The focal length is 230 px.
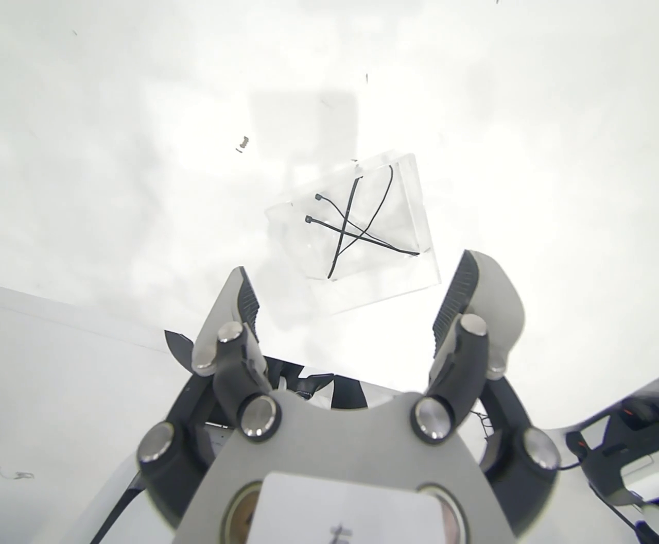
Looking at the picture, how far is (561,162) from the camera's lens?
0.537ft

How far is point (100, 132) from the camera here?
15.5 cm

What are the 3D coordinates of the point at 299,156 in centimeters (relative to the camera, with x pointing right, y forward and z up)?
(-3.5, 16.3, 6.9)

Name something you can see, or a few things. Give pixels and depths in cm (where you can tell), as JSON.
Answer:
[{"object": "small clear box", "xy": [418, 205]}, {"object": "small dark scrap", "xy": [242, 145], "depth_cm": 15.9}]

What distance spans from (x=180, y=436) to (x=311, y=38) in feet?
0.623

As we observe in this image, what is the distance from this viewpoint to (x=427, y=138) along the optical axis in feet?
0.514

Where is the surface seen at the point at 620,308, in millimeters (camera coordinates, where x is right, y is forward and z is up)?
(270, 228, -54)

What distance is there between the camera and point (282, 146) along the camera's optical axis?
16.0 cm

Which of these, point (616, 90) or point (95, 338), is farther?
point (95, 338)

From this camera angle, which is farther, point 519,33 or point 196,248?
point 196,248

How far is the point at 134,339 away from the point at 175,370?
261 mm

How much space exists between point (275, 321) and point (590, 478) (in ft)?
8.174

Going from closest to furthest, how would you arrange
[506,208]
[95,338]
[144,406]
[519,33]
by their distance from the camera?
1. [519,33]
2. [506,208]
3. [95,338]
4. [144,406]

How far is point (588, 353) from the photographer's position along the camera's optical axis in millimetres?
260

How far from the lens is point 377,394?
4.378 ft

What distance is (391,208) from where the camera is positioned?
180 millimetres

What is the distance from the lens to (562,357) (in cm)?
26.3

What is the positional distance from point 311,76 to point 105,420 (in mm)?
2340
